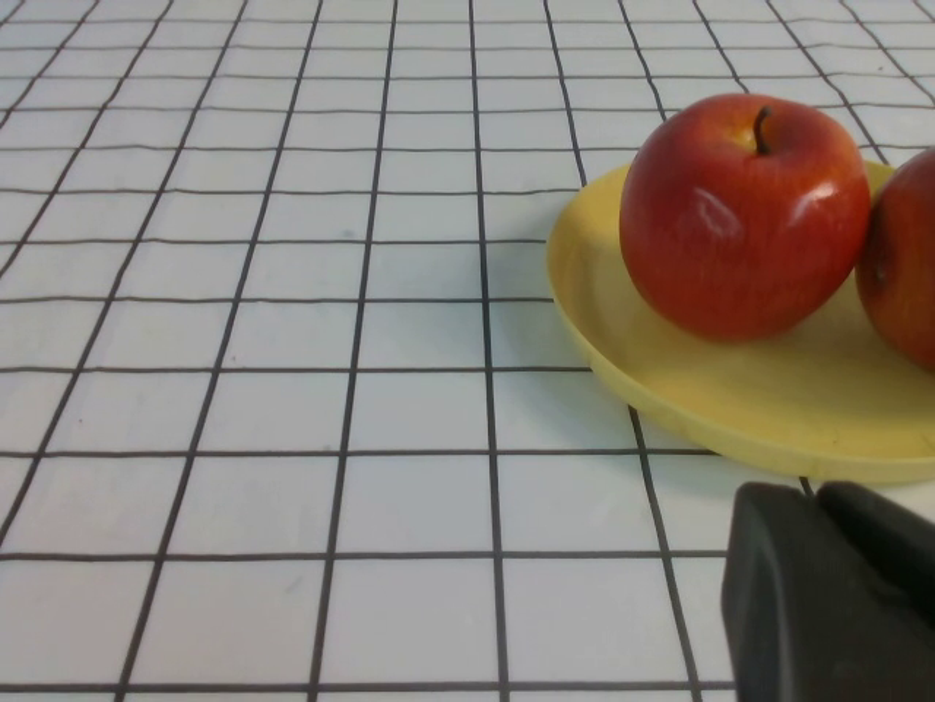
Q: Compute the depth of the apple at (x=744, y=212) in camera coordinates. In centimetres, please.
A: Roughly 26.6 cm from the viewpoint.
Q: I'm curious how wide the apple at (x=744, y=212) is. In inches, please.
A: About 3.0 in across.
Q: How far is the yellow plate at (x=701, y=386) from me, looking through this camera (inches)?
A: It's 11.8 in away.
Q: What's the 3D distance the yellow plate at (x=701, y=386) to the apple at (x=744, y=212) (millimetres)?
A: approx 63 mm
